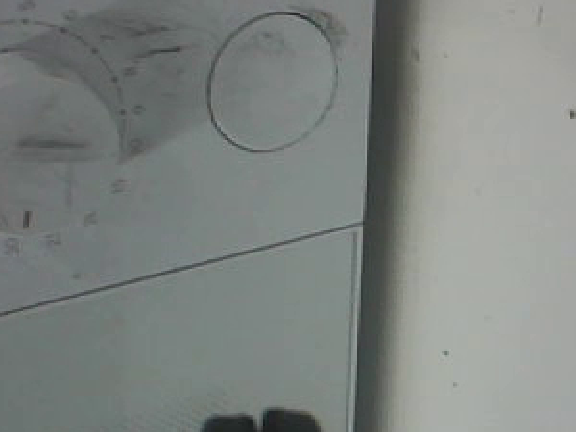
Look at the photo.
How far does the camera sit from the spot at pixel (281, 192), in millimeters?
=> 252 millimeters
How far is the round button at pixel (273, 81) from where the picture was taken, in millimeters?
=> 237 millimeters
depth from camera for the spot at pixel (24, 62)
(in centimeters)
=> 19.9 centimeters
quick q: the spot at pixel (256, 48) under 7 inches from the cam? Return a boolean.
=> false
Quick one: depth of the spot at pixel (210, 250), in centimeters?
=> 24.9 centimeters
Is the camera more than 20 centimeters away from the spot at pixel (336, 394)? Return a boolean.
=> true
